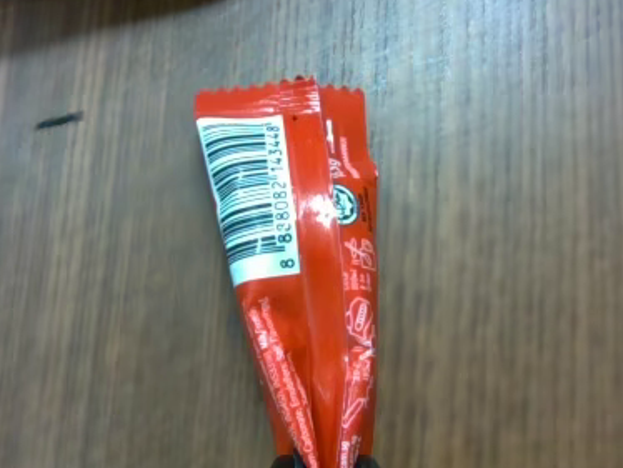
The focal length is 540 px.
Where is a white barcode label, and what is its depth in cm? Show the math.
Position in the image: (245, 149)
Edges: (239, 119), (271, 277)
Size in pixels = √((271 − 239)² + (277 − 119)²) = 161 px
True size ≈ 3.0 cm
Distance from the camera = focal length × true size ÷ size in pixels = 540 × 3.0 ÷ 161 = 10.1 cm
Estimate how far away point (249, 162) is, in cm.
9.7
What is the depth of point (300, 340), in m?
0.092
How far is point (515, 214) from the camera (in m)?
0.109
